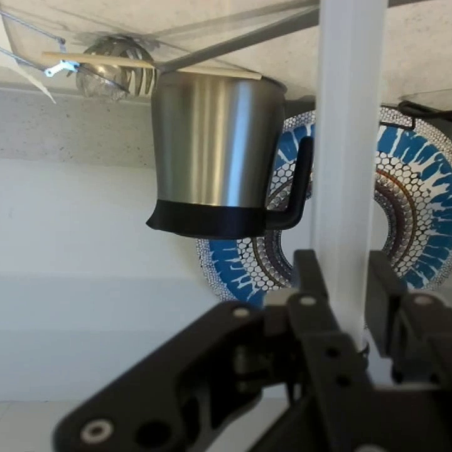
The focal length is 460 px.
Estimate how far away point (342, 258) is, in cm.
16.4
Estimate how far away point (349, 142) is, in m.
0.158
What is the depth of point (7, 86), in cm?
65.4
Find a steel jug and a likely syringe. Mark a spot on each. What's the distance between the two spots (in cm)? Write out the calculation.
Steel jug: pixel (209, 144), depth ≈ 47.7 cm
Likely syringe: pixel (348, 157), depth ≈ 15.9 cm
Offset in the image plane ≈ 9.9 cm
Depth offset = 47.7 - 15.9 = 31.8 cm
Distance = √(offset in the image plane² + depth offset²) = √(9.9² + 31.8²) = 33.3 cm
